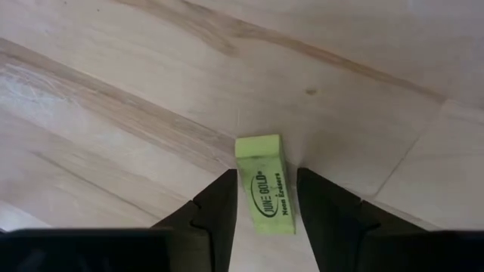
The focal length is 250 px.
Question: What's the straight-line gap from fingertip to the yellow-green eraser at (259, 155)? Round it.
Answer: 2 centimeters

